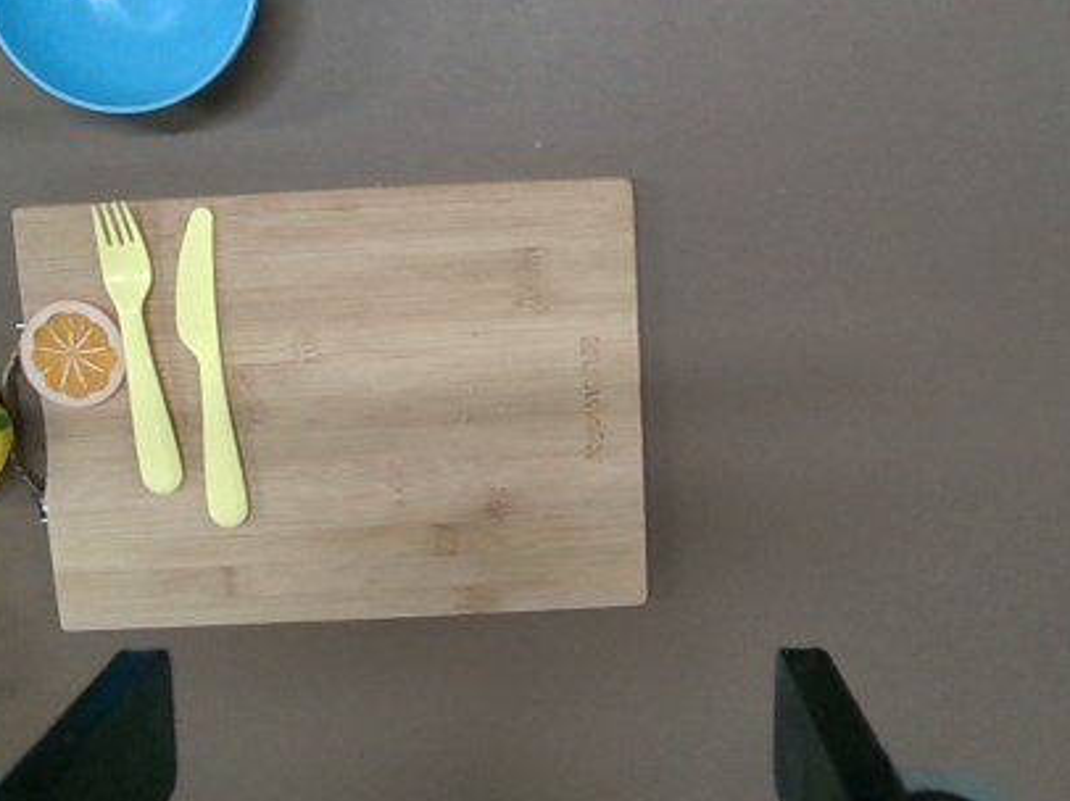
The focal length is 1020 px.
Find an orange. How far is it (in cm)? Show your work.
Location: (72, 341)
Edge pixels: (19, 354), (122, 354)
Size in the image = 122 − 19 = 103 px
Real size ≈ 5.6 cm
Distance = focal length × real size ÷ size in the image = 1020 × 5.6 ÷ 103 = 55.5 cm
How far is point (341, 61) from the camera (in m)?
0.545
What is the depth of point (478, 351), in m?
0.552
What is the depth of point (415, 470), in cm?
56.0
